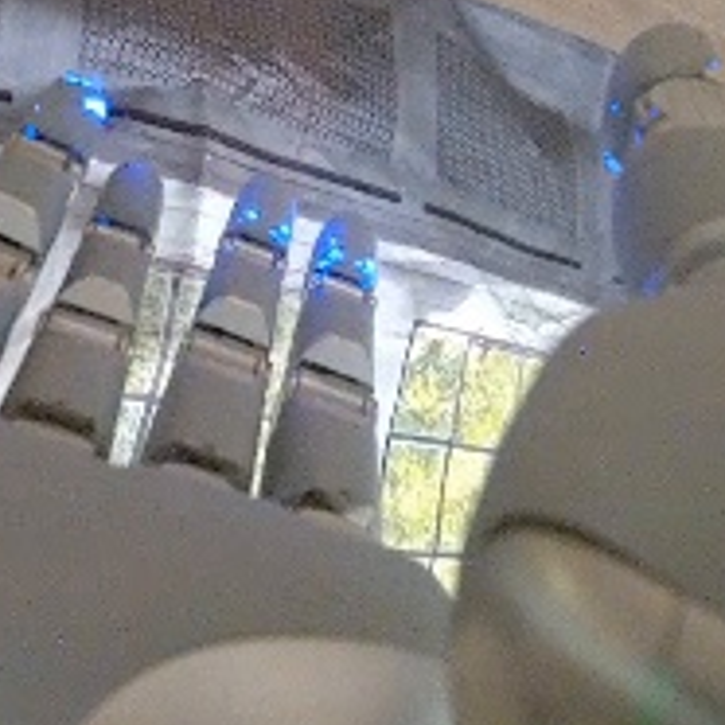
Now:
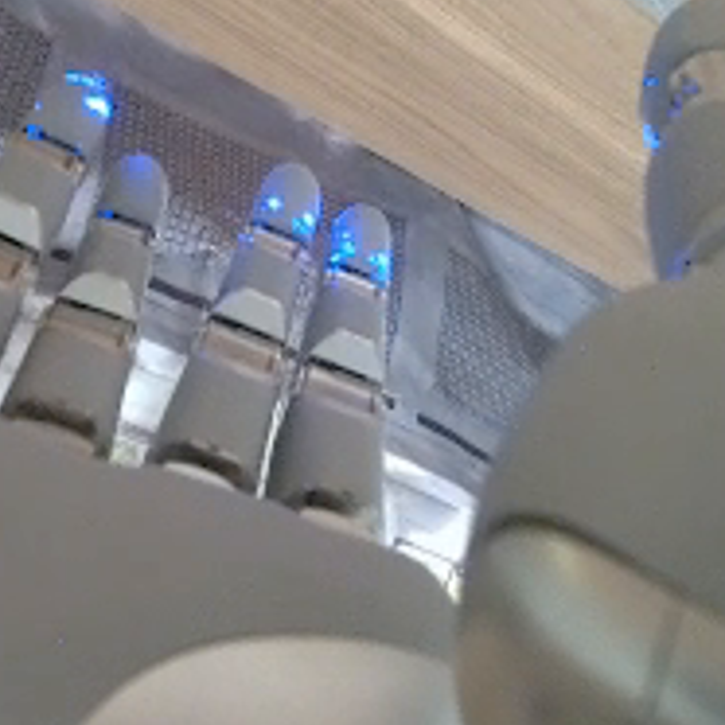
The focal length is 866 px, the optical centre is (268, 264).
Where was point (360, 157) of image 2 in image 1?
out of view
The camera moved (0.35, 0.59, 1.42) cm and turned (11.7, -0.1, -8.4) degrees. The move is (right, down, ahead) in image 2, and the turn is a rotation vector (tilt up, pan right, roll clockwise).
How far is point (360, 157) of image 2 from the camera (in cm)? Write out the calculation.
Match in image 1: out of view, so can't triangulate
Depth by eye ≈ 58.0 cm
